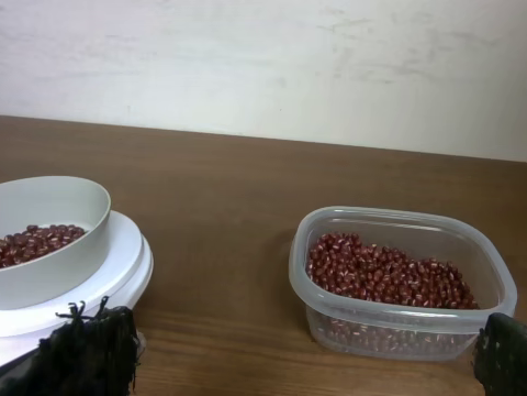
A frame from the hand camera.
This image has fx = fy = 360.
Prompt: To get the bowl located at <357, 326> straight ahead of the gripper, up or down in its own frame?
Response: down

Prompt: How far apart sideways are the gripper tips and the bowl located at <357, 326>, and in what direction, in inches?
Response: 1.2 in to the right

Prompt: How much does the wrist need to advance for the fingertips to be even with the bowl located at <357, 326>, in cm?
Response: 11.6 cm

